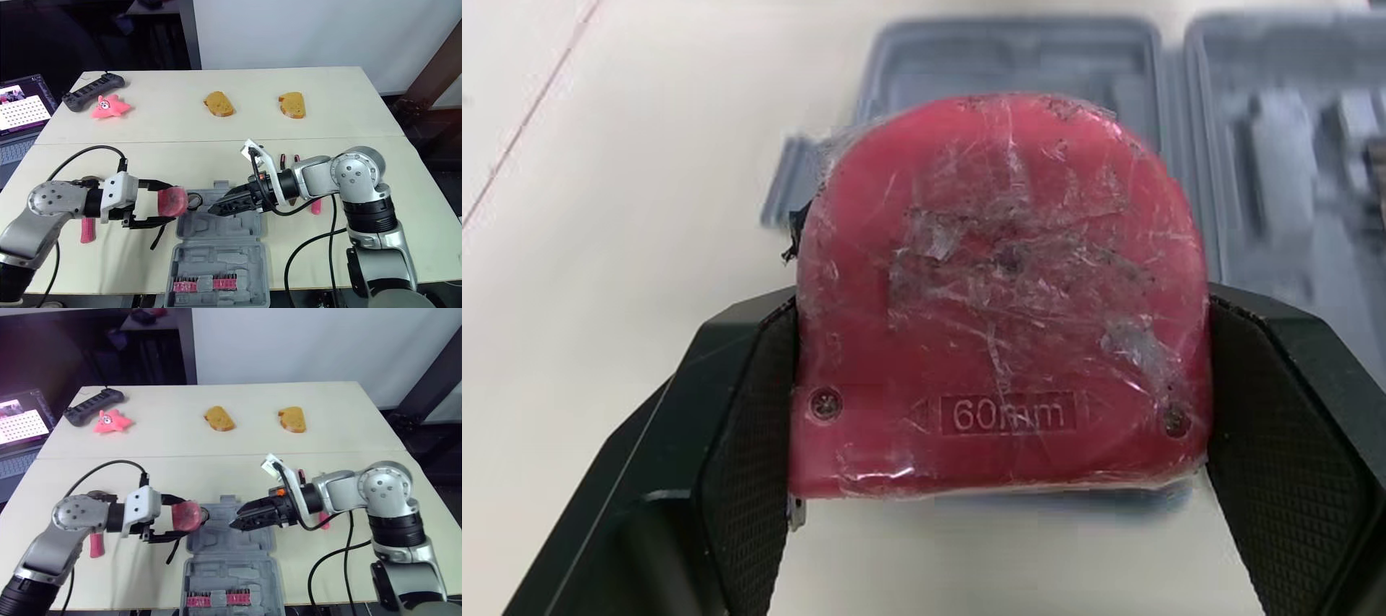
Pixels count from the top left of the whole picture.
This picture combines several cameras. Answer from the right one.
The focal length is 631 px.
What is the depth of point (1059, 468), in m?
0.080
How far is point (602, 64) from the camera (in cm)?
33.9
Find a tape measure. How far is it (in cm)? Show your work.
Pixel: (1007, 295)
Edge pixels: (799, 299), (1206, 290)
Span in pixels = √((1206 − 799)² + (299 − 290)²) = 407 px
Physical span ≈ 5.7 cm
Depth = focal length × physical span ÷ span in pixels = 631 × 5.7 ÷ 407 = 8.8 cm
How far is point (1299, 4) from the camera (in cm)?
28.4
